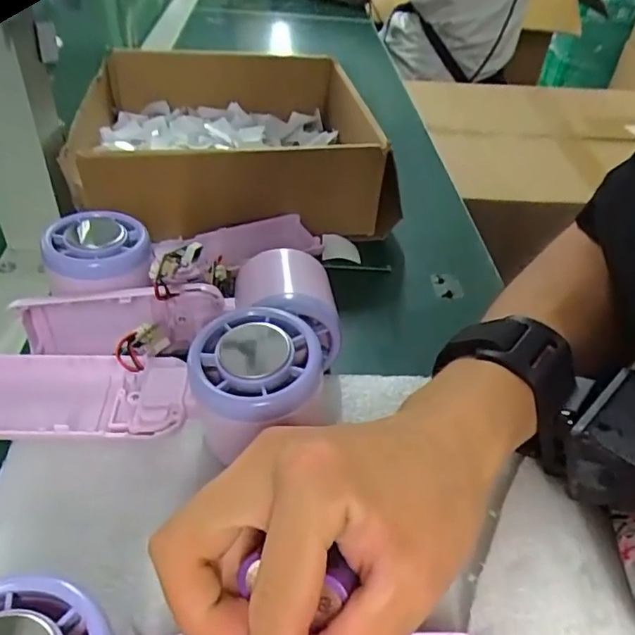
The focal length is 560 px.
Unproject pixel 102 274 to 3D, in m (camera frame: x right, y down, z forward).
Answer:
(-0.111, -0.022, 0.290)

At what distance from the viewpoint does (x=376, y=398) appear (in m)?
0.290

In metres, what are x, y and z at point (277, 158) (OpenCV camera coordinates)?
(-0.025, -0.101, 0.356)

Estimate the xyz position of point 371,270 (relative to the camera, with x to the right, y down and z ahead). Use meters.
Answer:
(0.038, -0.033, 0.391)

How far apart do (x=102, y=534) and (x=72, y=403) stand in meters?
0.063

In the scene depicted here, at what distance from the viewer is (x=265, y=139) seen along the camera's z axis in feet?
1.596

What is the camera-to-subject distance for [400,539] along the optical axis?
168 mm

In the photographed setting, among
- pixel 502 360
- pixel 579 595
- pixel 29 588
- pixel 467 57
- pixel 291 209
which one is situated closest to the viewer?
pixel 29 588

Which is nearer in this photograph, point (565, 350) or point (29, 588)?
point (29, 588)

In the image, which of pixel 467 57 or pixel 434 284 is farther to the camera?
pixel 467 57

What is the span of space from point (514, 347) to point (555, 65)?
8.845 feet

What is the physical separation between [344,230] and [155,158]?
0.140 m

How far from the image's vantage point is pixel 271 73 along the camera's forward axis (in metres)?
0.495

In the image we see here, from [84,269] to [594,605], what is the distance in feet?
0.891

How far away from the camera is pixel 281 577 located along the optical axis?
0.155m

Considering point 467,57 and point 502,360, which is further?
point 467,57

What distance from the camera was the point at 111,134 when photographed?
45.0 cm

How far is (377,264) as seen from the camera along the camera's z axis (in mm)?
396

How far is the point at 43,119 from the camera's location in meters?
0.338

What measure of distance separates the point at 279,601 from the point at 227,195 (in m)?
0.271

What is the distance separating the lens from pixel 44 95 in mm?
338

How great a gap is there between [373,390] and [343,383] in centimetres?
1.6

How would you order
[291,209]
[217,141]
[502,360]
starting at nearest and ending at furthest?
1. [502,360]
2. [291,209]
3. [217,141]
